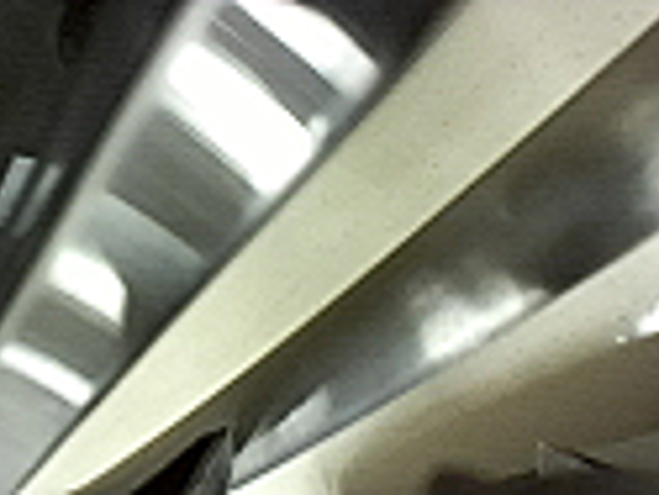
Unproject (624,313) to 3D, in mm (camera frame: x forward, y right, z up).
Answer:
(645, 392, -88)

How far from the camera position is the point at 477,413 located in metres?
0.76

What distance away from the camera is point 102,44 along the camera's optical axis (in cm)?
17.4

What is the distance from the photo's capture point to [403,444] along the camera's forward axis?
0.83 metres

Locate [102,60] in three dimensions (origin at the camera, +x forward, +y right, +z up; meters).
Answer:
(0.176, -0.085, 0.071)

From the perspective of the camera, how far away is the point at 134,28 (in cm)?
16.8

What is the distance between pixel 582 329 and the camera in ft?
2.19

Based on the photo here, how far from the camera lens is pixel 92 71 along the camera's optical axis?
0.18 metres

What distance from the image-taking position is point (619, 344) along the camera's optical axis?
25.83 inches

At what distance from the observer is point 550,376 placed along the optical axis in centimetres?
69.8

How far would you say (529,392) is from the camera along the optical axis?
71.7 centimetres

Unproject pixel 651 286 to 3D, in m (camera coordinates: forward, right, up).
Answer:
(0.628, 0.415, -0.051)
